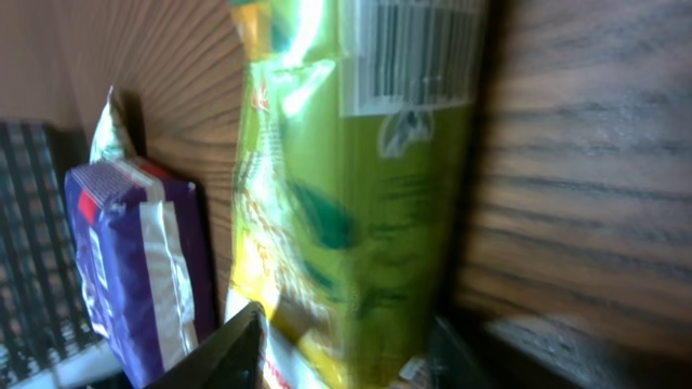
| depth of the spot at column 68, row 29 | 44.0 cm |
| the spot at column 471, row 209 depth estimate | 8.5 cm |
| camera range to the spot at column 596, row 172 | 6.5 cm |
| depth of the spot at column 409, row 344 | 8.5 cm |
